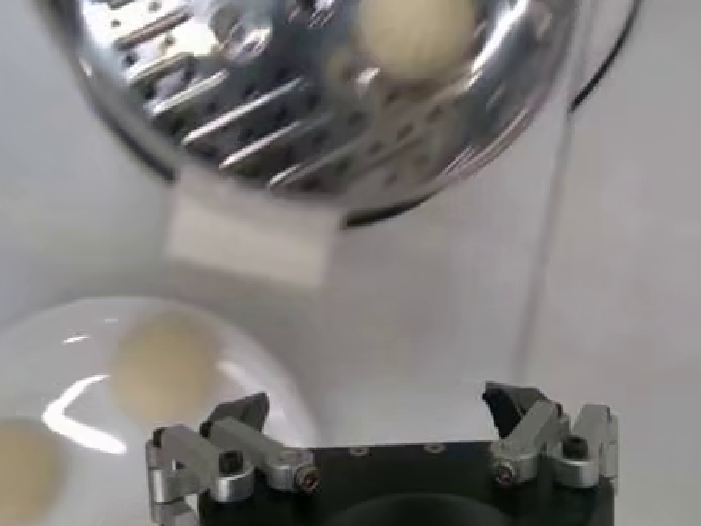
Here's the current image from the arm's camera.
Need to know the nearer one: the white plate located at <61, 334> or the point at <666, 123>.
The white plate located at <61, 334>.
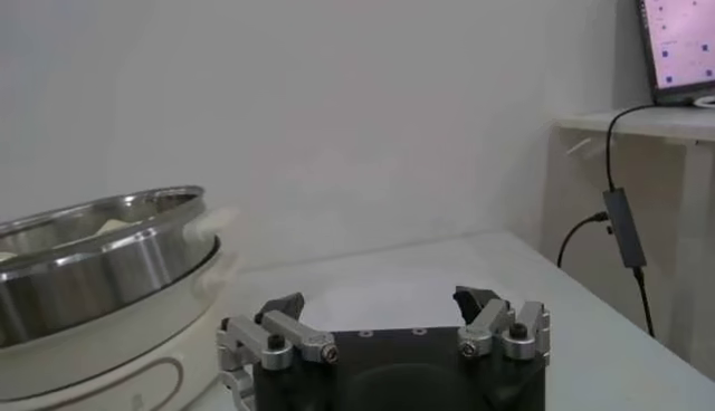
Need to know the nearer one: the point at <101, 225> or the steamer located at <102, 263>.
The steamer located at <102, 263>.
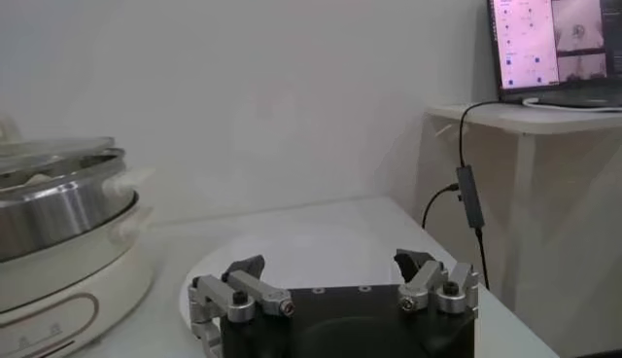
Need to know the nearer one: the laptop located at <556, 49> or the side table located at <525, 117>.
The side table.
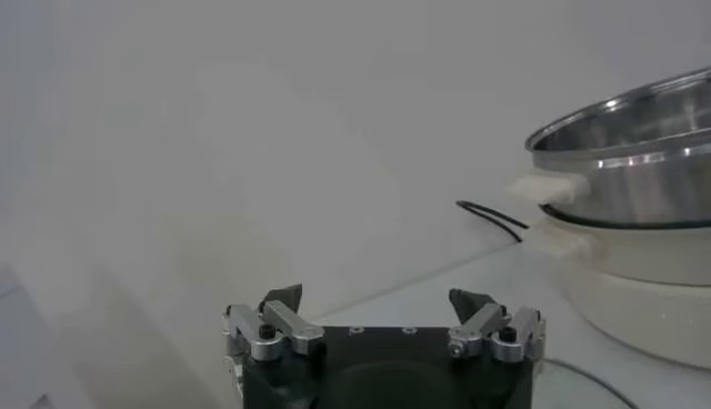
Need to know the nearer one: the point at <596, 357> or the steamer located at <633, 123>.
The point at <596, 357>.
